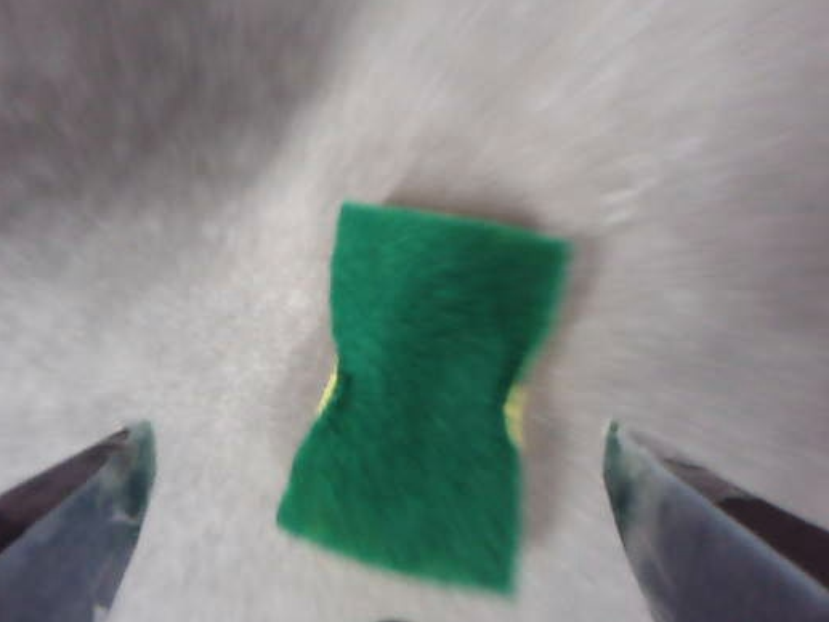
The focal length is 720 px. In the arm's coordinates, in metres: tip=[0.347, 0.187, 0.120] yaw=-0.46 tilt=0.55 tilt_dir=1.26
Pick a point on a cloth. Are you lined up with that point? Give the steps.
Cloth: pixel (425, 390)
Going straight down, the gripper lands at: (400, 435)
Gap right in the picture ≈ 0.006 m
Gap up in the picture ≈ 0.012 m
Picture right, in the arm's axes = (cos(yaw), sin(yaw)) = (cos(-0.46), sin(-0.46)) = (0.896, -0.444)
Picture up, in the arm's axes = (-sin(yaw), cos(yaw)) = (0.444, 0.896)
Move = gap right · picture right + gap up · picture up = 0.006 · (0.896, -0.444) + 0.012 · (0.444, 0.896) = (0.011, 0.008) m
Target = tip + move = (0.347, 0.187) + (0.011, 0.008) = (0.358, 0.195) m
Distance to move = √(0.011² + 0.008²) = 0.014 m
Lined up (within 0.02 m)? 0.014 < 0.02, so yes
